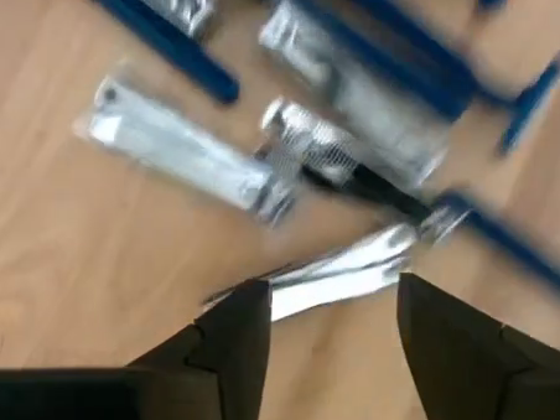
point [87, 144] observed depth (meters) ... 0.147
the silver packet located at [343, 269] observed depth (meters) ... 0.148
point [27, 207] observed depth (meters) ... 0.146
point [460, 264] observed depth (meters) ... 0.156
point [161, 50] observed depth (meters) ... 0.143
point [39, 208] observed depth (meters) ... 0.146
